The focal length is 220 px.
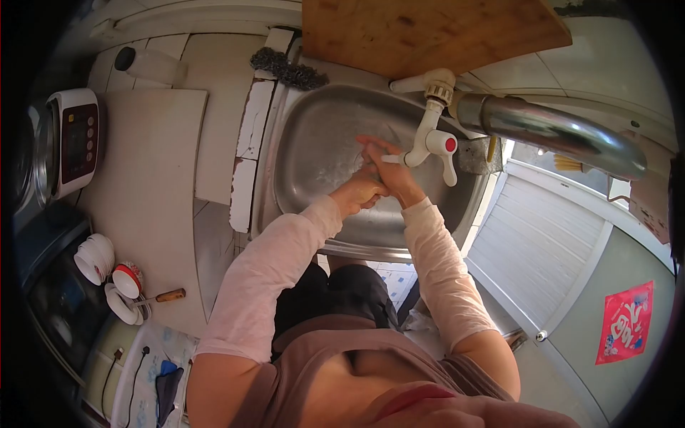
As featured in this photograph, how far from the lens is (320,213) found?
361 mm

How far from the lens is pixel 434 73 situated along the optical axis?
0.228 metres

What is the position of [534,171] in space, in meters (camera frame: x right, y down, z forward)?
(1.229, -0.272, 1.070)

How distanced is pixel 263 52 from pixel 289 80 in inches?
2.81

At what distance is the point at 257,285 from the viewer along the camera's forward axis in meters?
0.275

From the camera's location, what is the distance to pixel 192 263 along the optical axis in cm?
46.6

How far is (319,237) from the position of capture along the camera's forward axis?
365 mm

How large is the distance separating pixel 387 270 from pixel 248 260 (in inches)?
51.56

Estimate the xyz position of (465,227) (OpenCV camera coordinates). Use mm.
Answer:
(307, 41, 531)

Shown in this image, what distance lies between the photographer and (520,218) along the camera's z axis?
3.752 ft

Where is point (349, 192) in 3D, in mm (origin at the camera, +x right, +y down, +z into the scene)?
(-2, -35, 385)

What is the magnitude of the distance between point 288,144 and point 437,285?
414mm

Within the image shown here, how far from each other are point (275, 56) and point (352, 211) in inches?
12.23

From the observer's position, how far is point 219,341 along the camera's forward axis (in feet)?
0.582

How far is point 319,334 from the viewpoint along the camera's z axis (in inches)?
11.17

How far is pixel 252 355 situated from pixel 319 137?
0.480 meters

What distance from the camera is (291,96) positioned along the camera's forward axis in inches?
13.34
